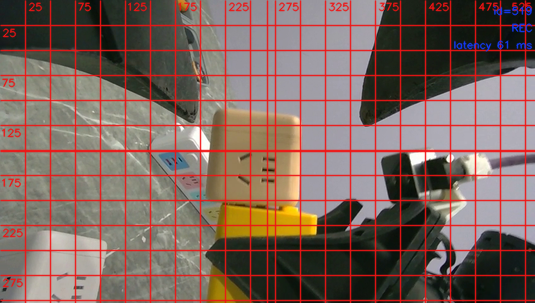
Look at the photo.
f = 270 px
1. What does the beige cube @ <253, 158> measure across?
It's about 56 millimetres across.
